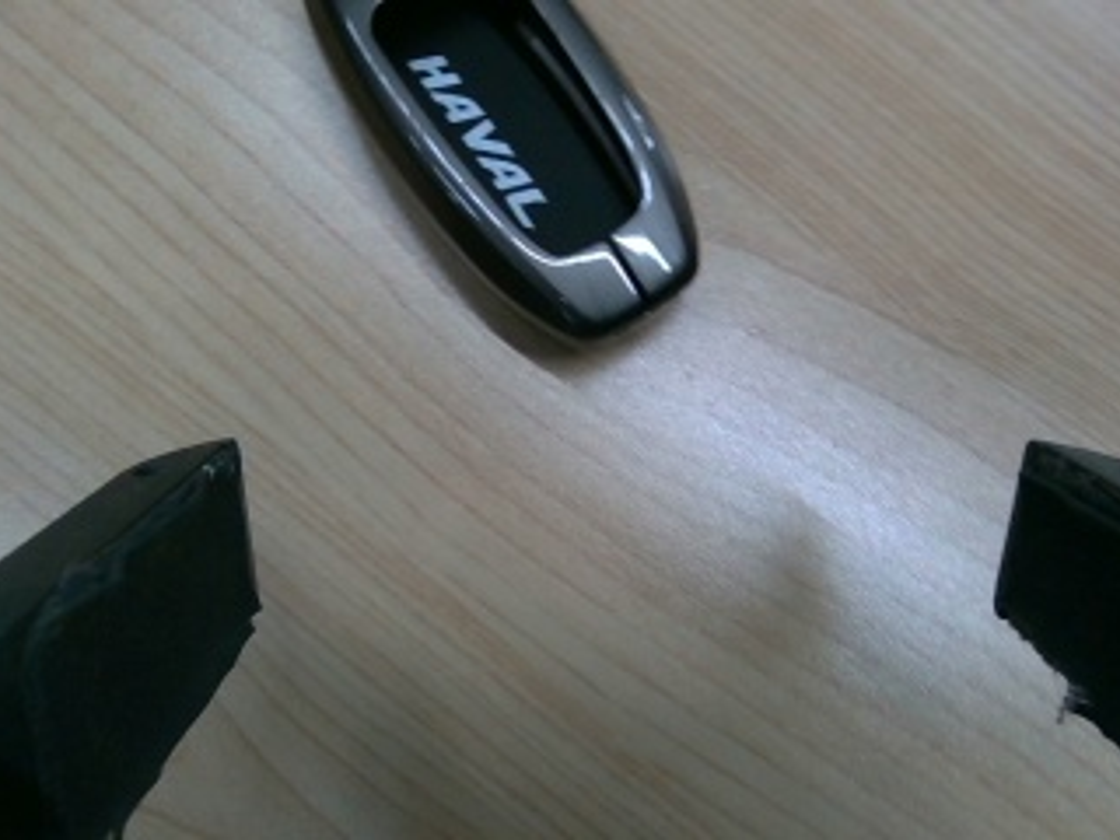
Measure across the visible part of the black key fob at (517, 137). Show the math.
True size ≈ 3.8 cm
Edge pixels: (425, 189), (621, 79)
Size in pixels = sqrt((621 - 425)^2 + (189 - 79)^2) = 225 px
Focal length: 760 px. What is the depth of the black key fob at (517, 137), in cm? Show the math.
Depth = focal length * true size / size in pixels = 760 * 3.8 / 225 = 12.8 cm
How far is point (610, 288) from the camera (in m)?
0.12
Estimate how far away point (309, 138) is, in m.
0.14
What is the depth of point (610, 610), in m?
0.13
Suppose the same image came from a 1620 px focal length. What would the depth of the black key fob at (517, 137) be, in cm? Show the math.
Depth = focal length * true size / size in pixels = 1620 * 3.8 / 225 = 27.4 cm
